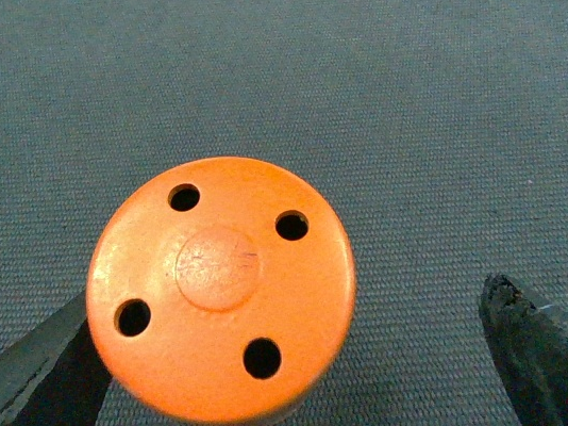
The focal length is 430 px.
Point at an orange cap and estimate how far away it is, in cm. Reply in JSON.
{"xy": [222, 287], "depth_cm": 6.9}
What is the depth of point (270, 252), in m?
0.07
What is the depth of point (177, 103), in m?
0.20
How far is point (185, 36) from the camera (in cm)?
22.8
